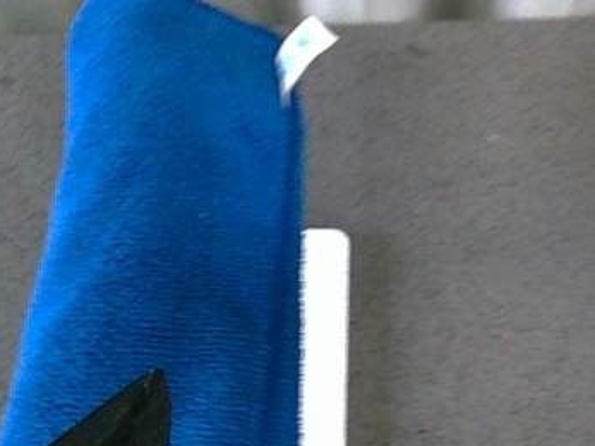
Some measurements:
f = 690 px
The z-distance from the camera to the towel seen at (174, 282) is 0.237 meters.
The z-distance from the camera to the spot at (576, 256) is 0.391 meters.
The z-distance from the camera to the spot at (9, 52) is 0.518 meters.
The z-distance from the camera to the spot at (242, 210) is 0.263 meters.
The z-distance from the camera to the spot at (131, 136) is 0.267 meters.
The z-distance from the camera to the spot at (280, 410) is 0.233 meters.
